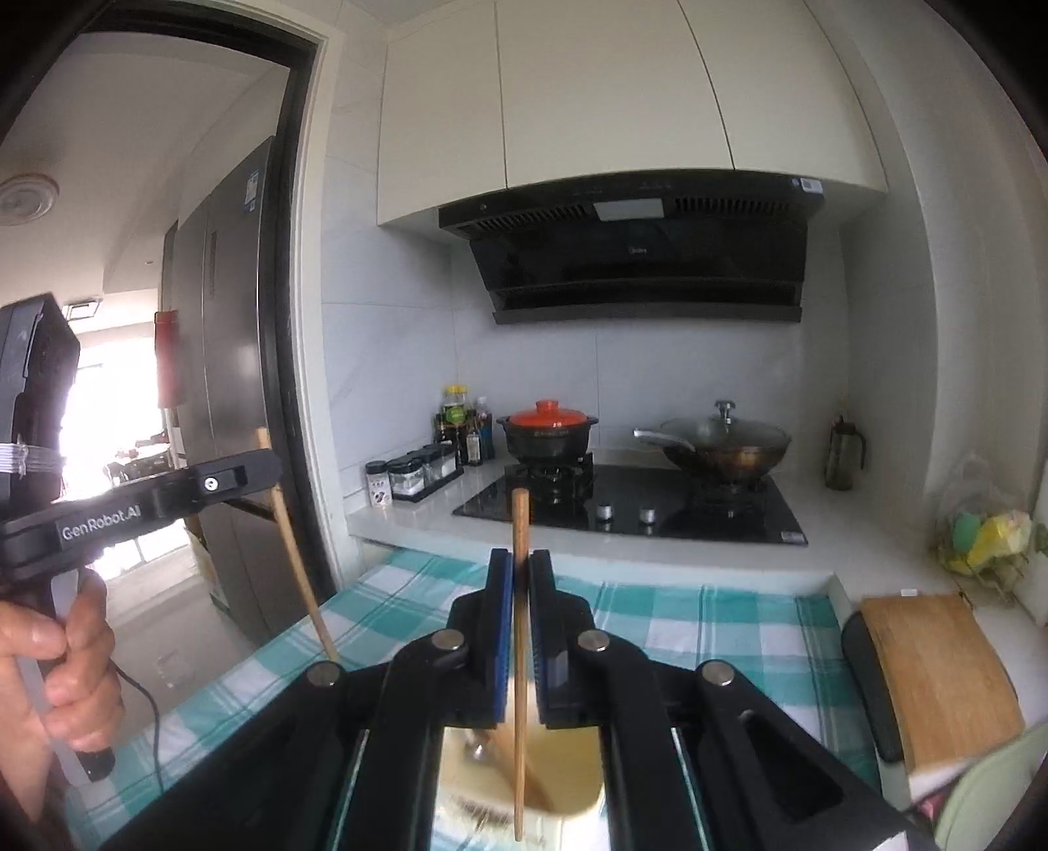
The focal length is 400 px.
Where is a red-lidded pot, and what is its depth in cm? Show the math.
Pixel: (547, 433)
Opposite edges: (505, 431), (589, 431)
Span in the image = 589 − 505 = 84 px
Physical span ≈ 20.2 cm
Distance from the camera = focal length × physical span ÷ span in the image = 400 × 20.2 ÷ 84 = 96.2 cm
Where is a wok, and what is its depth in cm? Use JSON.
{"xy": [726, 447], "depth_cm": 70.6}
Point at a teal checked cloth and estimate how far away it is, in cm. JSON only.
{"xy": [784, 642], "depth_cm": 44.9}
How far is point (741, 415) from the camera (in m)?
1.026
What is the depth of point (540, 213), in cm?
81.4
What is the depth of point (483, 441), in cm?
127.0
